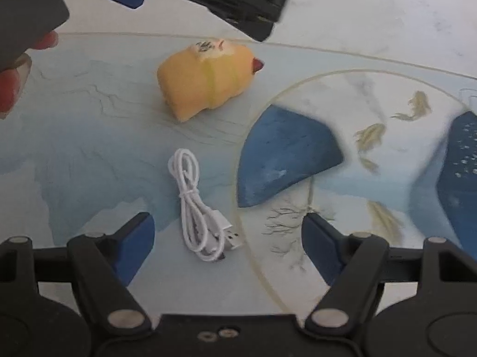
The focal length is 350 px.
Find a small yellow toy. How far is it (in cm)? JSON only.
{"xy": [202, 76], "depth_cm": 23.6}
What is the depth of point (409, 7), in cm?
39.0
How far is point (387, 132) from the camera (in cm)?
25.4
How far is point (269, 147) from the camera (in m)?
0.246
